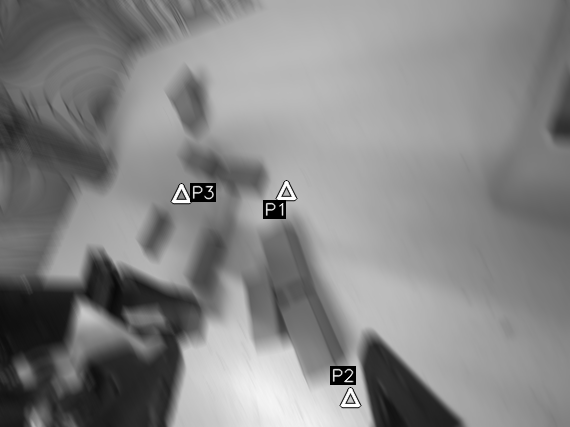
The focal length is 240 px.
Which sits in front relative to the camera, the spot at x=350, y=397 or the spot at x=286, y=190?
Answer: The closer one is the spot at x=350, y=397.
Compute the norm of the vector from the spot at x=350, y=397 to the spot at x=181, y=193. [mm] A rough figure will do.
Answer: Looks like 330mm.
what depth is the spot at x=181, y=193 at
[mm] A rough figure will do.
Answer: About 375mm.
